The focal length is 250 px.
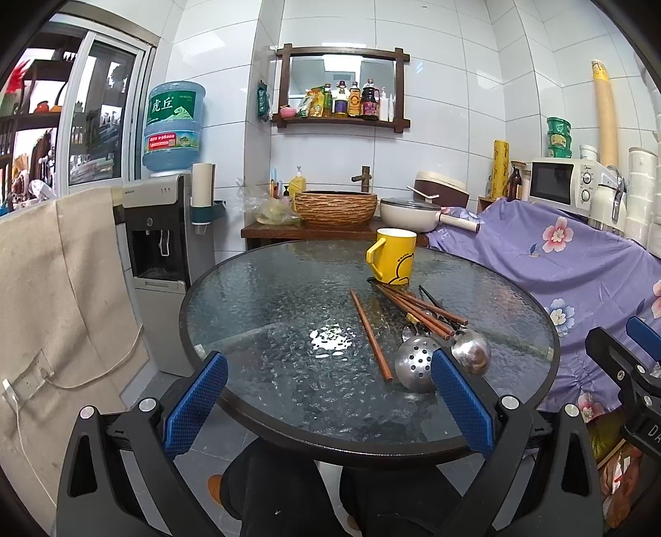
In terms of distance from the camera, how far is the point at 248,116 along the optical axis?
91.7cm

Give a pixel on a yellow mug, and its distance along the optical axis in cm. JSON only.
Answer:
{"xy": [392, 256], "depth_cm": 49.6}

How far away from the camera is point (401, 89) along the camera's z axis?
110.7 centimetres

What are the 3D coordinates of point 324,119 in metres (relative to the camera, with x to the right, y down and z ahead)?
(-0.034, -0.841, 1.161)

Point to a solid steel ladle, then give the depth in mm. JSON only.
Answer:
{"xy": [471, 351], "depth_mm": 266}

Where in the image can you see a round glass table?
[268,314]

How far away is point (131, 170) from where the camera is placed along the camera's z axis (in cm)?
80.4

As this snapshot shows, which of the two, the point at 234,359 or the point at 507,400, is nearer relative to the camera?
the point at 507,400

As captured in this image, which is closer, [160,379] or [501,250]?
[501,250]

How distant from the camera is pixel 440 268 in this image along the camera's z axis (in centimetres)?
63.2

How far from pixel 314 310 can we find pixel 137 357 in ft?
3.476

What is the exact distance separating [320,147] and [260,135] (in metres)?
0.349

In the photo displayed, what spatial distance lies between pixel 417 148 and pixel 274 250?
1.086 m

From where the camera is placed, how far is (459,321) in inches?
11.40

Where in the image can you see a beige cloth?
(53, 281)

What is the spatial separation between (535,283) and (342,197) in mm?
803

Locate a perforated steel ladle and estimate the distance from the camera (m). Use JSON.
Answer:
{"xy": [413, 367], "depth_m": 0.246}

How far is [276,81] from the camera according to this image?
1.128 metres

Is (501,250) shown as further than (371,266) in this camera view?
Yes

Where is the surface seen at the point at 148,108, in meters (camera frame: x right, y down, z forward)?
(-0.736, -0.689, 0.650)

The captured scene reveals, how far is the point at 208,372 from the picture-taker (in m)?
0.091

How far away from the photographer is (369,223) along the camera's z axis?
1168 mm

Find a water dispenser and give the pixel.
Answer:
(161, 231)
